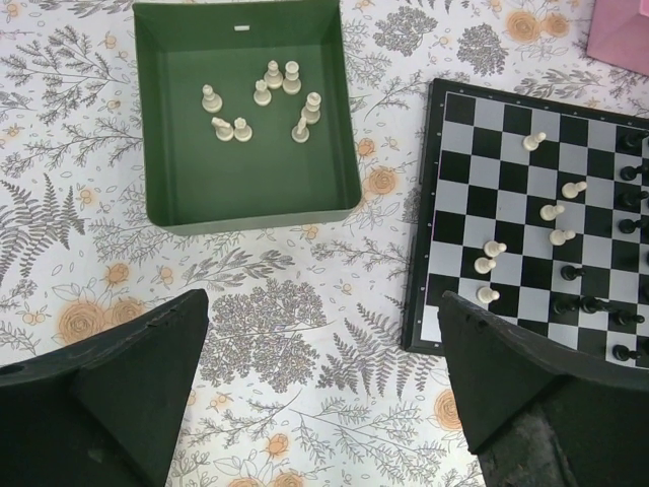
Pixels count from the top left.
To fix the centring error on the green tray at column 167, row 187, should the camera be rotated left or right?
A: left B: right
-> A
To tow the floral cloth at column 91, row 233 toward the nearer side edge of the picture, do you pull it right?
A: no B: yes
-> A
